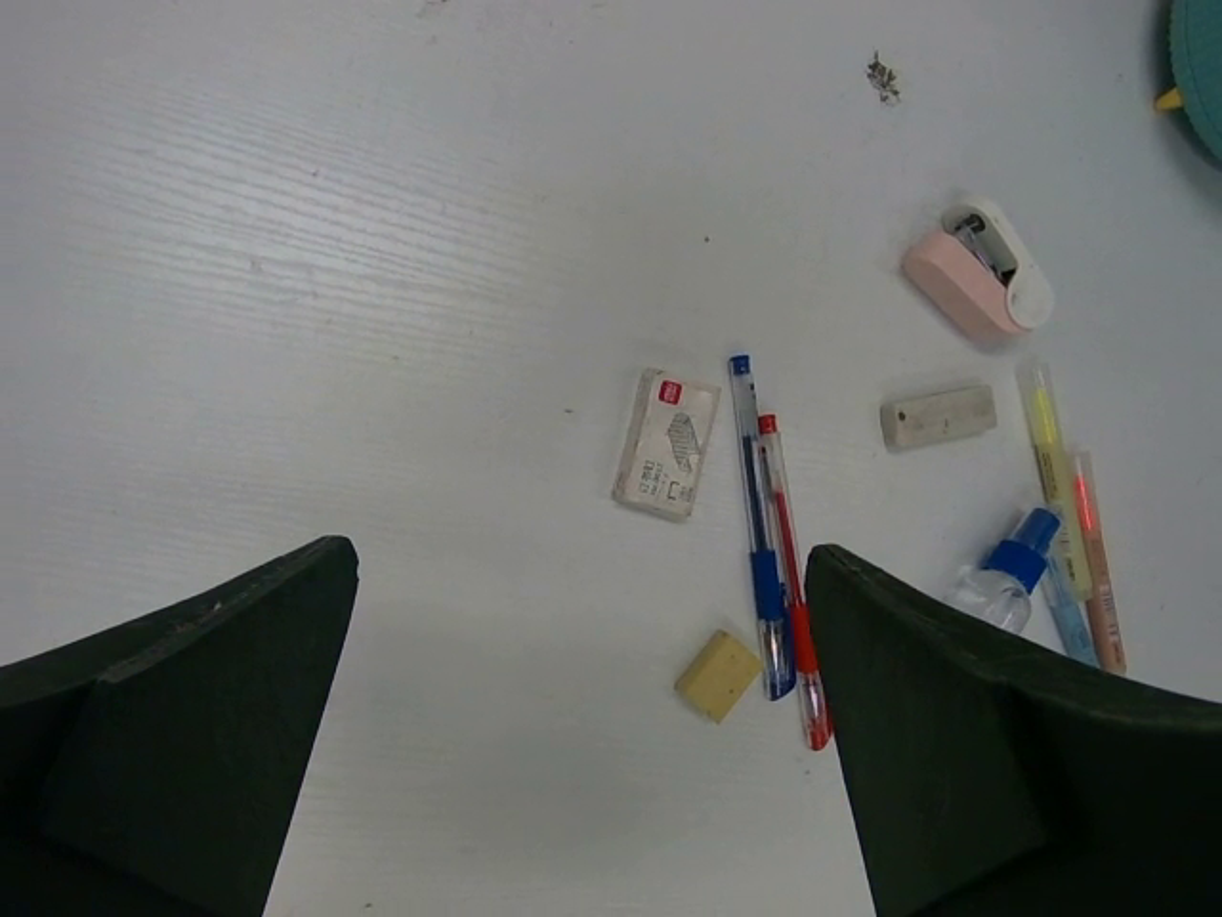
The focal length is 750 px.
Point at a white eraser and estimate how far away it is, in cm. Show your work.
Pixel: (667, 444)
Opposite edges: (650, 513), (682, 381)
Size in the image = √((682 − 650)² + (513 − 381)²) = 136 px
True size ≈ 5.4 cm
Distance from the camera = focal length × true size / size in the image = 750 × 5.4 / 136 = 29.8 cm
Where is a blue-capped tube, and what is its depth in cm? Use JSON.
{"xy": [1003, 583], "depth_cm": 33.4}
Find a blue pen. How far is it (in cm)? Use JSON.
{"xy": [753, 478], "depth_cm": 32.0}
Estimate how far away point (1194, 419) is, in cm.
38.9
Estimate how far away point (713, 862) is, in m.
0.321
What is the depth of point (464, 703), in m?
0.292
